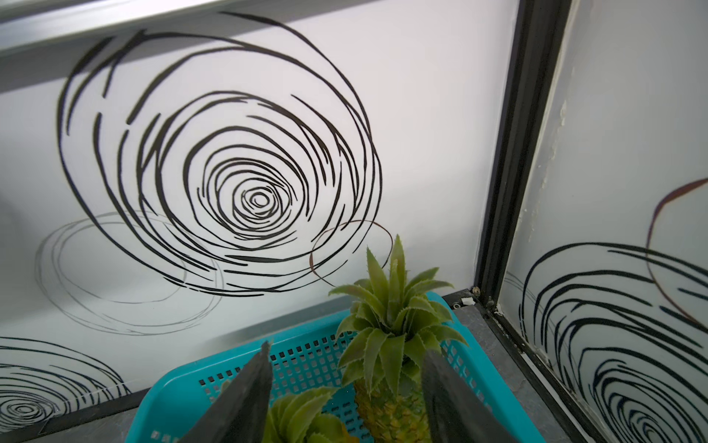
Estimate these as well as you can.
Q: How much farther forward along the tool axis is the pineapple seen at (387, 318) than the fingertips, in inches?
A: 3.1
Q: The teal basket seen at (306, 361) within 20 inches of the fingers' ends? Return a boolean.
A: true
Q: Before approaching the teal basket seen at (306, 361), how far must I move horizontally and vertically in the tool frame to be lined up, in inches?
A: 2.1 left, then 7.9 down
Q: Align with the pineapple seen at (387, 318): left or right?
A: right
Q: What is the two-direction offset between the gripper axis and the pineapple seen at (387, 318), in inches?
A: 1.2 right, then 2.4 down
